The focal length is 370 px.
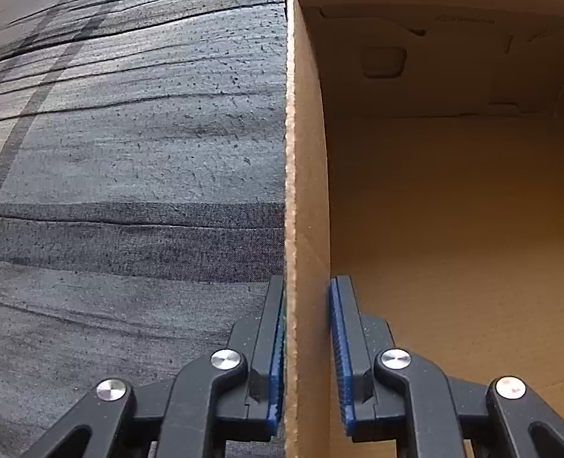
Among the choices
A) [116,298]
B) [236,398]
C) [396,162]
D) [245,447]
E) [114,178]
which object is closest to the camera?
[236,398]

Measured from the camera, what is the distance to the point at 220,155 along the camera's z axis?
0.26m

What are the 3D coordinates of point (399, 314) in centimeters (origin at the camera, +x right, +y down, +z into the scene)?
(6.2, 4.7, 19.0)

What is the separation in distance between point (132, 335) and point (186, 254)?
0.06 meters

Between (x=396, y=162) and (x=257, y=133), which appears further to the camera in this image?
(x=257, y=133)

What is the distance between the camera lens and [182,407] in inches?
2.68

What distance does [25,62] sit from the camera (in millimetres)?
365

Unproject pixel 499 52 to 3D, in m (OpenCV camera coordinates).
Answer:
(0.145, -0.115, 0.199)

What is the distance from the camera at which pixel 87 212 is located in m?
0.25

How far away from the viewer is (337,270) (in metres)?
0.21

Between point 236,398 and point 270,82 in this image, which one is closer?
point 236,398

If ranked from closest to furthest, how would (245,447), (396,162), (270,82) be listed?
(245,447), (396,162), (270,82)

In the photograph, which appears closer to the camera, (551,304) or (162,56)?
(551,304)

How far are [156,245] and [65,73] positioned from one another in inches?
10.41

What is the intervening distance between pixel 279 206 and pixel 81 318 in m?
0.15

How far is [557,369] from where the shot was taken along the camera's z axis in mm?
158

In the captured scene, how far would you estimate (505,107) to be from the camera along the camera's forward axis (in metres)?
0.24

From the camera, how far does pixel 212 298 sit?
208 millimetres

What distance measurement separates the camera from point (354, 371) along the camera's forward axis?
0.261 ft

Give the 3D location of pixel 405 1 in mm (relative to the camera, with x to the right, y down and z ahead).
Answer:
(70, -130, 178)

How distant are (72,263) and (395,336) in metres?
0.21

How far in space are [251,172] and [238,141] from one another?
0.03 m

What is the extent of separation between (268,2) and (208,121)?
0.578 feet
